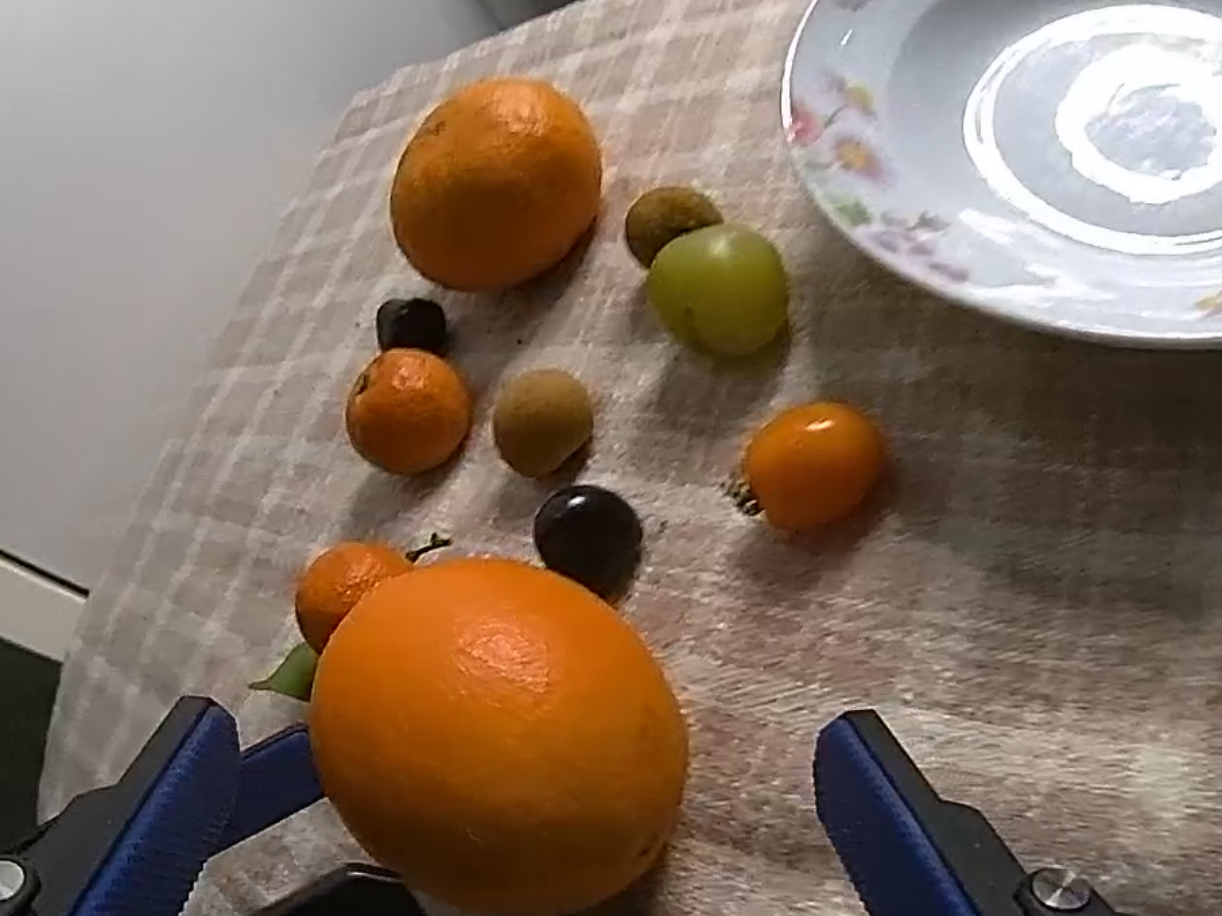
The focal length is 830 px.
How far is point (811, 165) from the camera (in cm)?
16.4
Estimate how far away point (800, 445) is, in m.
0.153
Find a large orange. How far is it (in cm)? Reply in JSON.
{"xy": [501, 733], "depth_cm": 12.4}
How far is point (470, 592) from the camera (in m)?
0.142
